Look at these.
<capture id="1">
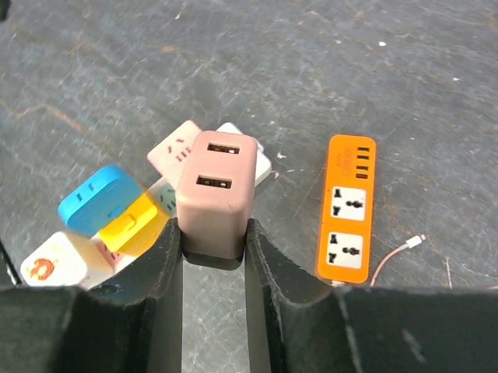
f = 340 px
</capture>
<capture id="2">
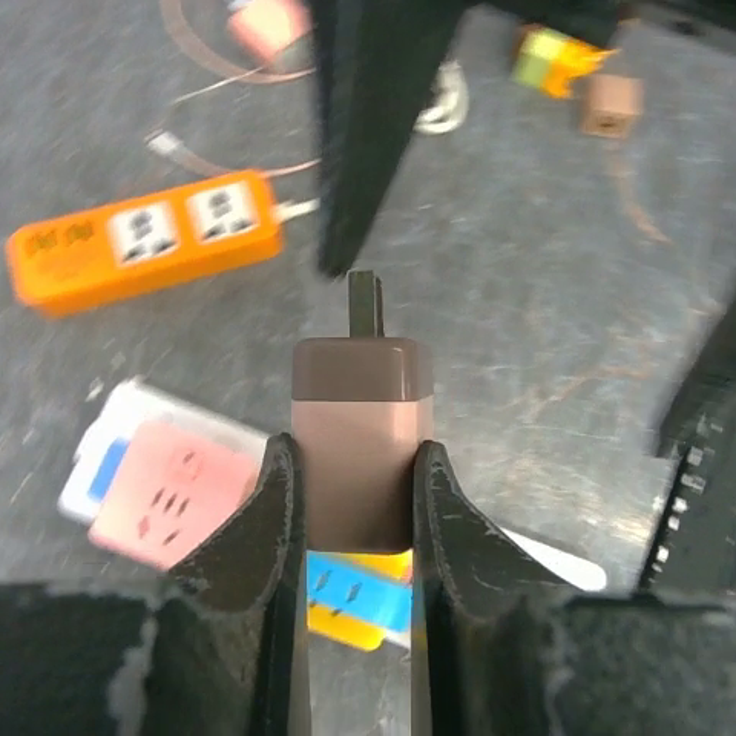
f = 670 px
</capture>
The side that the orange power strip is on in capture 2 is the left.
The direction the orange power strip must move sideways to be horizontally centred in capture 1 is left.
